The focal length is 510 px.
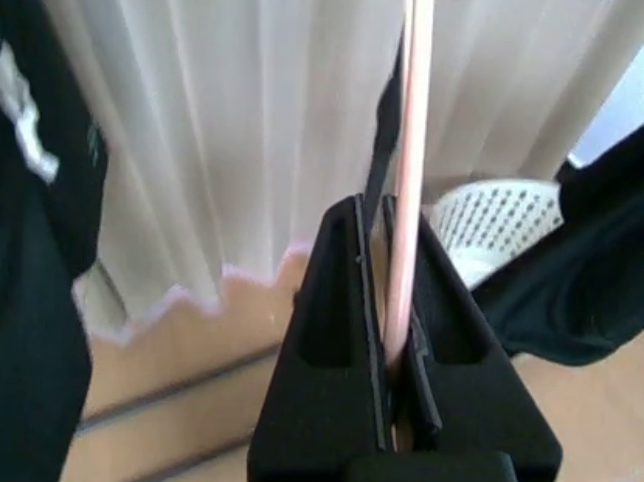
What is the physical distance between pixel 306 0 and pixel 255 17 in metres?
0.074

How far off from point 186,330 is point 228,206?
1.302ft

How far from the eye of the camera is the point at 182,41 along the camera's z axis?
0.688m

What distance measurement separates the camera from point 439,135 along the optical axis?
107.7cm

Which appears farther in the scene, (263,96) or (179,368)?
(179,368)

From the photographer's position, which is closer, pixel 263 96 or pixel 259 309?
pixel 263 96

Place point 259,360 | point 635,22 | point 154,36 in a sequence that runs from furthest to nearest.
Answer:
point 259,360 → point 635,22 → point 154,36

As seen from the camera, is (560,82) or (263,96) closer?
(263,96)

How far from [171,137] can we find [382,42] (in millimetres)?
365

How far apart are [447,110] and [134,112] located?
59.4cm

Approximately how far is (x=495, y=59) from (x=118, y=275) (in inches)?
33.29

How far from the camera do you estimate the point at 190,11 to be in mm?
657

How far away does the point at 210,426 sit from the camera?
1.140m

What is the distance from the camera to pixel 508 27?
865 mm

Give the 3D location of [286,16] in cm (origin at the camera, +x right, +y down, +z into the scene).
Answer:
(-5.1, -31.4, 70.7)

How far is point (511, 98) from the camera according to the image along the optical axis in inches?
41.04

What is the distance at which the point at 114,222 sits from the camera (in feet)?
3.024

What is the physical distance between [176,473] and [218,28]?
89.0 cm

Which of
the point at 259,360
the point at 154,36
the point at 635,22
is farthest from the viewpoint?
the point at 259,360

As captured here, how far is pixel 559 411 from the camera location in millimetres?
1222

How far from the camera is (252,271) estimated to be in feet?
4.275

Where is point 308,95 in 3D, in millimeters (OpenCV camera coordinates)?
(-25, -245, 851)

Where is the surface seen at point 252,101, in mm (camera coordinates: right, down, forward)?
(-114, -226, 821)
